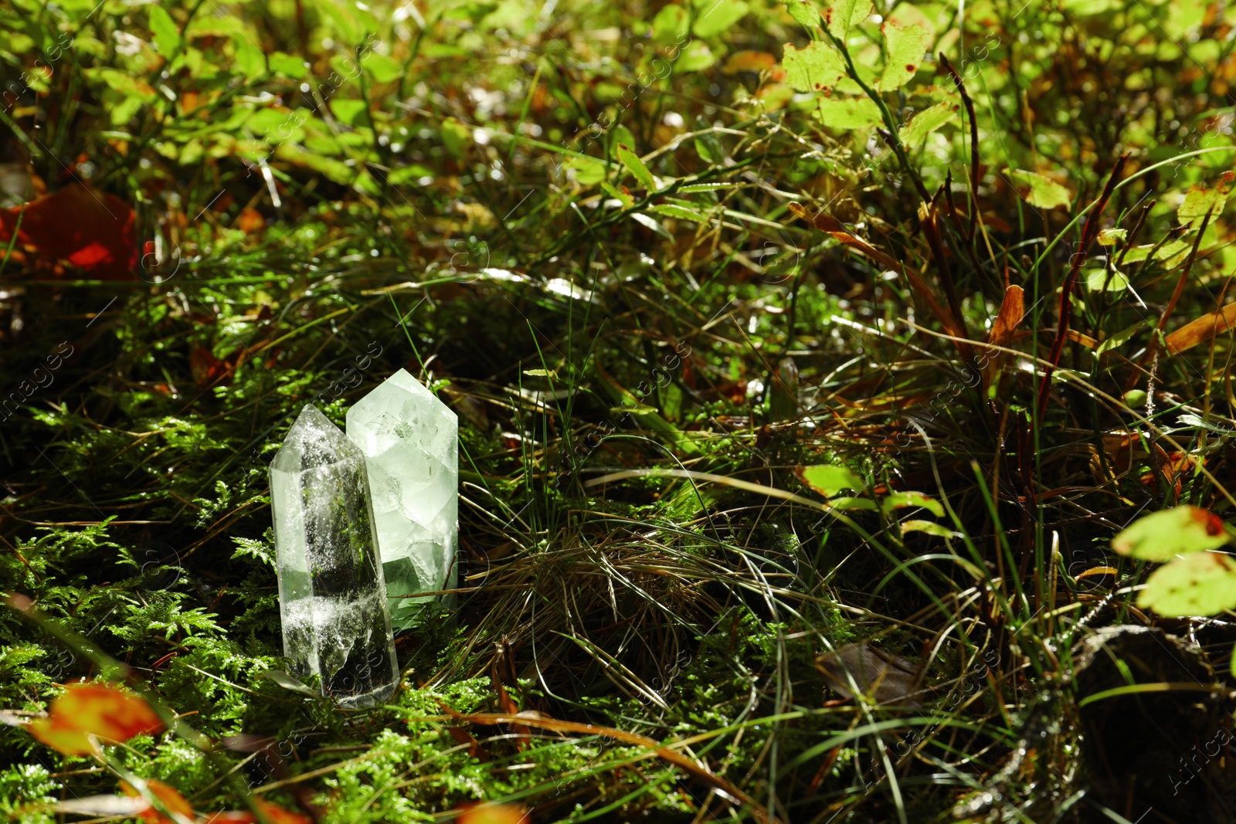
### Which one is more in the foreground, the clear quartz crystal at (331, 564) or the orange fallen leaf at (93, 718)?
The orange fallen leaf

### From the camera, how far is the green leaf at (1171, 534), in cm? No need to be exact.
About 24 cm

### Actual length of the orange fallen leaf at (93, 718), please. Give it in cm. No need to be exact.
About 3 cm

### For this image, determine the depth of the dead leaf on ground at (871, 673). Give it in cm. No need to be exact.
About 30 cm

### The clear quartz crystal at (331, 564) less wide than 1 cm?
No

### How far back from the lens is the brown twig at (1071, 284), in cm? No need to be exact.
About 33 cm

